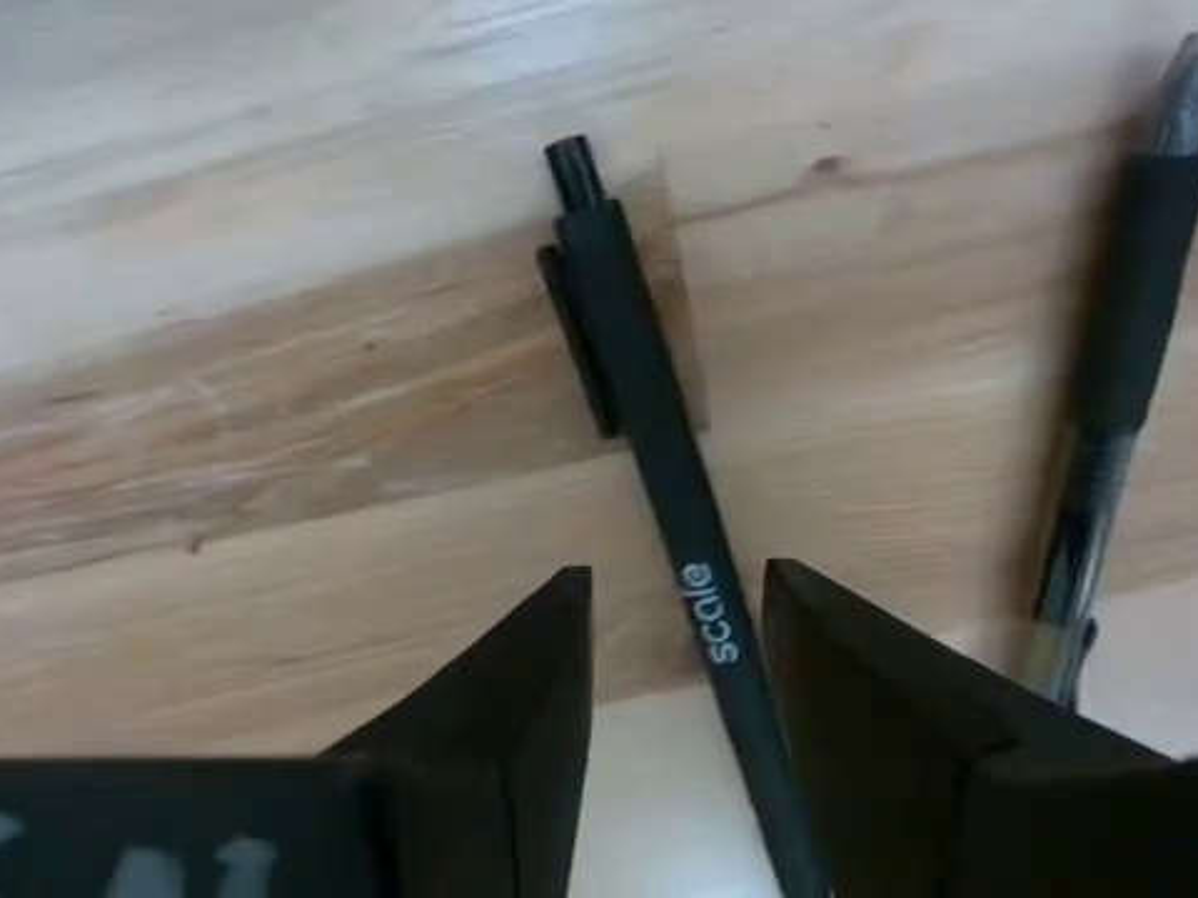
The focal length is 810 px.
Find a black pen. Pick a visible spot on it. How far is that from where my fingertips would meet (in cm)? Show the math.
Where the fingertips would meet: pixel (674, 598), depth ≈ 11.0 cm
Black pen: pixel (1171, 165), depth ≈ 11.1 cm
Forward = object depth − fingertip depth = 11.1 − 11.0 = 0.1 cm
Right of the fingertips ≈ 6.9 cm
Down from the fingertips ≈ -5.9 cm
Total distance = √(forward² + right² + down²) = √(0.1² + 6.9² + (-5.9)²) = 9.1 cm
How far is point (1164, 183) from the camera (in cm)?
11.2
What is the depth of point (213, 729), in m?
0.139
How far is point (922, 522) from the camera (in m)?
0.134
